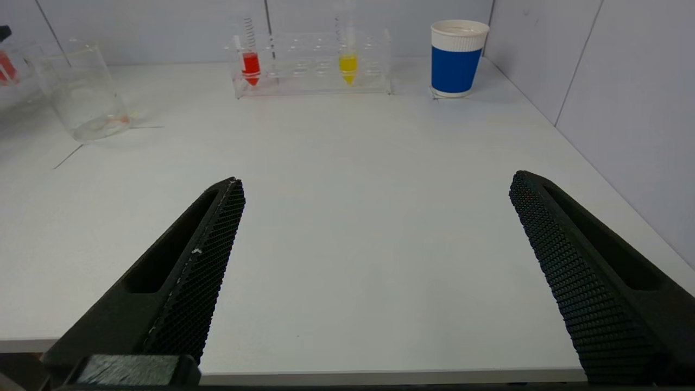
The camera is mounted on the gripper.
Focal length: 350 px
Which one is closer up, the point at (454, 63) or the point at (646, 241)?
Answer: The point at (646, 241) is nearer the lens.
The point at (555, 226) and the point at (515, 56): which one is nearer to the camera?
Answer: The nearer one is the point at (555, 226).
Is the point at (361, 299) more remote from the camera than the point at (238, 88)?
Answer: No.
How far apart, point to point, are the point at (555, 226) and the point at (238, 88)? Round it.
Answer: Somewhere around 53 cm.
Say the depth of the point at (105, 209). Round it.
Answer: The depth is 34 cm.
Distance between the point at (361, 299) and the point at (454, 63) please
Round it.
Answer: 37 cm or so.
